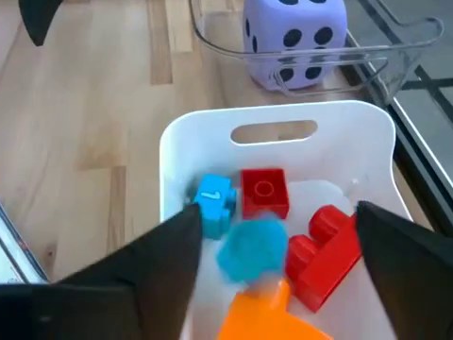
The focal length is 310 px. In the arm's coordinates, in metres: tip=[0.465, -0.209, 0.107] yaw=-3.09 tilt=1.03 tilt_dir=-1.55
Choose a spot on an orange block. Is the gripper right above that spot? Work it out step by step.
Orange block: pixel (260, 316)
Where the gripper would land: (270, 287)
Gap right in the image ≈ -0.005 m
Gap up in the image ≈ -0.015 m
Image right, in the arm's axes = (cos(yaw), sin(yaw)) = (cos(-3.09), sin(-3.09)) = (-0.999, -0.052)
Image up, in the arm's axes = (-sin(yaw), cos(yaw)) = (0.052, -0.999)
Move = gap right · image right + gap up · image up = -0.005 · (-0.999, -0.052) + (-0.015) · (0.052, -0.999) = (0.004, 0.015) m
Target = tip + move = (0.465, -0.209) + (0.004, 0.015) = (0.469, -0.194) m
Length of the move = √(0.004² + 0.015²) = 0.016 m
Lined up (within 0.02 m)? 0.016 < 0.02, so yes
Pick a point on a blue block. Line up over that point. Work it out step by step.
Blue block: pixel (213, 200)
Where the gripper would land: (270, 287)
Gap right in the image ≈ -0.034 m
Gap up in the image ≈ 0.053 m
Image right, in the arm's axes = (cos(yaw), sin(yaw)) = (cos(-3.09), sin(-3.09)) = (-0.999, -0.052)
Image up, in the arm's axes = (-sin(yaw), cos(yaw)) = (0.052, -0.999)
Move = gap right · image right + gap up · image up = -0.034 · (-0.999, -0.052) + 0.053 · (0.052, -0.999) = (0.037, -0.051) m
Target = tip + move = (0.465, -0.209) + (0.037, -0.051) = (0.502, -0.260) m
Length of the move = √(0.037² + (-0.051)²) = 0.063 m
Lined up already (within 0.02 m)? 0.063 ≥ 0.02, so no
